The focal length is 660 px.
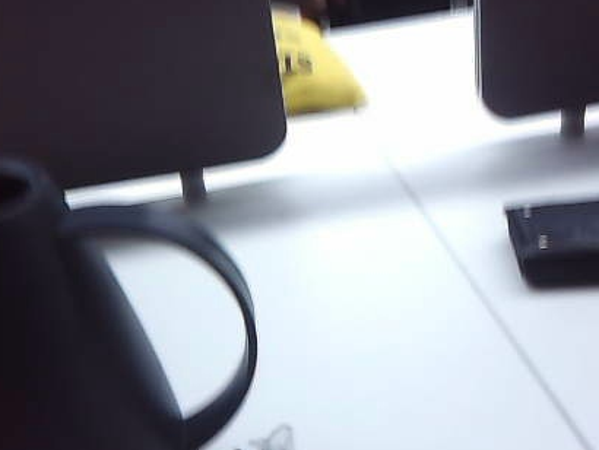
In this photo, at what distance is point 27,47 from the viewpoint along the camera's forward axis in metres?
0.59

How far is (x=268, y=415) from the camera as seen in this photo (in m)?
0.37

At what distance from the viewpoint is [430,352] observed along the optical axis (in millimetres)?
399

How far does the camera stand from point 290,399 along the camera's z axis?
1.239 ft

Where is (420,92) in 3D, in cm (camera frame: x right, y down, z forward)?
(16.4, -18.0, 89.6)

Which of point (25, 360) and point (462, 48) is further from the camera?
point (462, 48)

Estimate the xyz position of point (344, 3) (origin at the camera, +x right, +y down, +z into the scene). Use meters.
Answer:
(0.216, -1.073, 3.182)

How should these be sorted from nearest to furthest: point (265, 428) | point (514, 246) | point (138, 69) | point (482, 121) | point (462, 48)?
point (265, 428)
point (514, 246)
point (138, 69)
point (482, 121)
point (462, 48)

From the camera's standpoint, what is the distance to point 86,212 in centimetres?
27.0

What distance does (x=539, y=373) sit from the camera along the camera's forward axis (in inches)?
14.58

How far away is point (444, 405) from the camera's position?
358 mm

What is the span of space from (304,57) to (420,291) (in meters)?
0.49

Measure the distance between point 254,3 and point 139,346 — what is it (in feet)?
1.26

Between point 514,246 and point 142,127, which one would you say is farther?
point 142,127

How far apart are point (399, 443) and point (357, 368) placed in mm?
63

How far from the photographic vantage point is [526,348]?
39.1cm

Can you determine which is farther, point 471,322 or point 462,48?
point 462,48

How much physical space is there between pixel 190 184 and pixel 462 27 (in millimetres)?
786

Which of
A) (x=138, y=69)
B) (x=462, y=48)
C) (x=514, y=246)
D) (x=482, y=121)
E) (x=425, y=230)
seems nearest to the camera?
(x=514, y=246)

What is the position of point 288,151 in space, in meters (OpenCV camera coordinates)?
(-0.012, -0.084, 0.750)

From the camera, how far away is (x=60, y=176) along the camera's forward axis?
641mm

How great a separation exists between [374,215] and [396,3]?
279.6 cm
